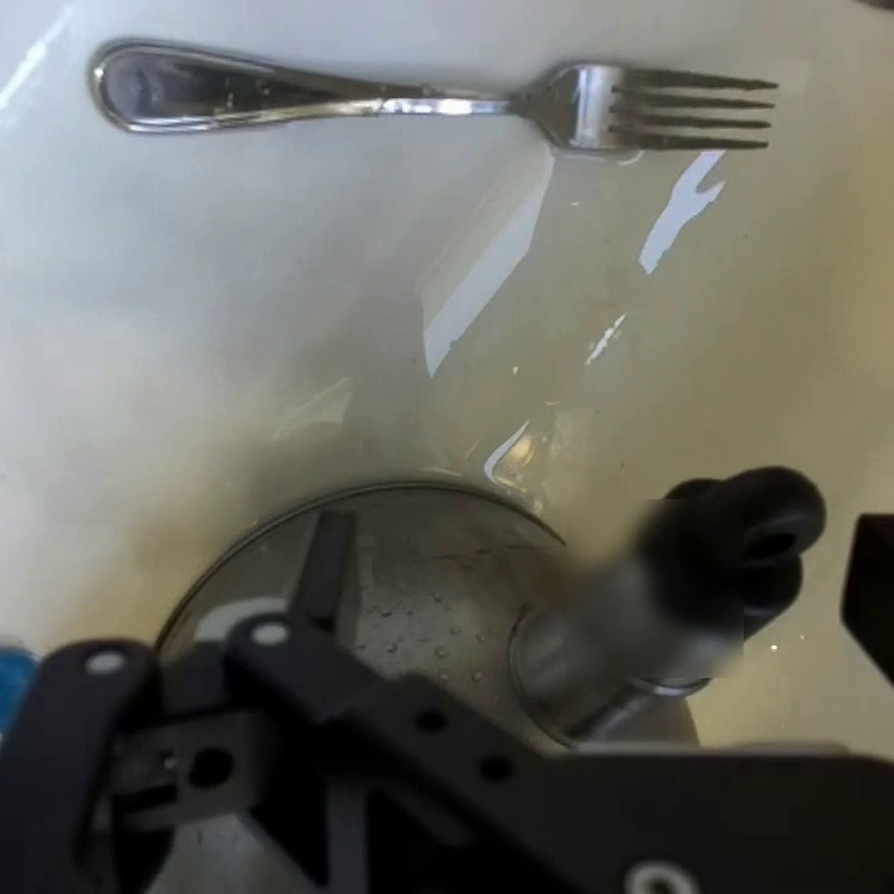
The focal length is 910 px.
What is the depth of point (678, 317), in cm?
34.7
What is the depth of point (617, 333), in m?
0.341
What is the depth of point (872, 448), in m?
0.401
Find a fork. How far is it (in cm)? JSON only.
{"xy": [170, 88], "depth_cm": 26.0}
